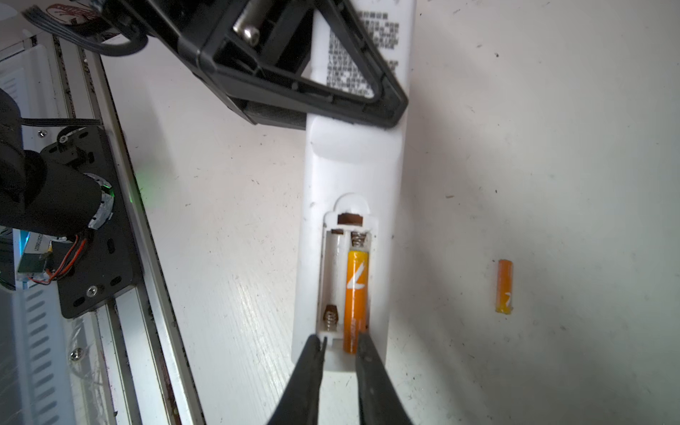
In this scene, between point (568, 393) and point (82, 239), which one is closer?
point (568, 393)

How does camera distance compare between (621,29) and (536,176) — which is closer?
(536,176)

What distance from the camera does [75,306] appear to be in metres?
0.225

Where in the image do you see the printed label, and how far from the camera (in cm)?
(343, 62), 10.8 cm

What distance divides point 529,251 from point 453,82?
19.5cm

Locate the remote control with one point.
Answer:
(350,161)

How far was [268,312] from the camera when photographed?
223mm

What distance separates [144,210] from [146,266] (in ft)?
0.213

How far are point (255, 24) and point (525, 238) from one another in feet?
0.875

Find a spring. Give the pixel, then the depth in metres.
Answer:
(360, 239), 0.116 metres

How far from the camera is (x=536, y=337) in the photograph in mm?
206

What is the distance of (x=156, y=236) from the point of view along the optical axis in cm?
25.1

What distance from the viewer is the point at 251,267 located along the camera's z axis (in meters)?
0.236

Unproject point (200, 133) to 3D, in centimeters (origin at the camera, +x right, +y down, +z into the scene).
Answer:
(-16.6, -8.8, 28.5)

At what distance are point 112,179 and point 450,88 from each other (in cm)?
39.6

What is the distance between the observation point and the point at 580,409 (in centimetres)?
19.0

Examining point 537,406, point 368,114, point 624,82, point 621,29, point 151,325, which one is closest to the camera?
point 368,114

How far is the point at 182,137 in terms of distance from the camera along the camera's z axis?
28.5 centimetres

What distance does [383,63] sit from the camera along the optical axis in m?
0.103

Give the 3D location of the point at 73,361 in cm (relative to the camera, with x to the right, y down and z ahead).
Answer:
(-23.8, 12.5, 21.5)
